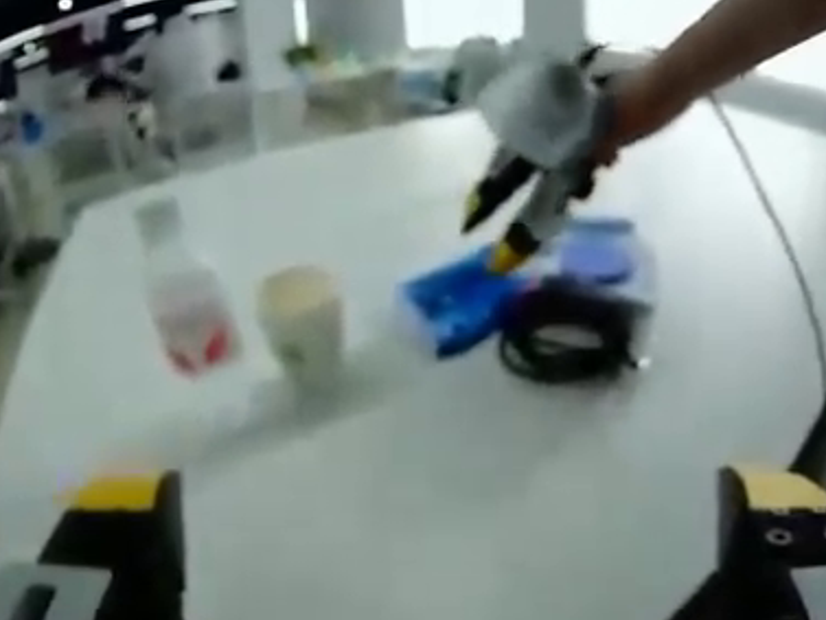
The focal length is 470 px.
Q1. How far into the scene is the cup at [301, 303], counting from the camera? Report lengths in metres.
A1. Approx. 0.323 m.

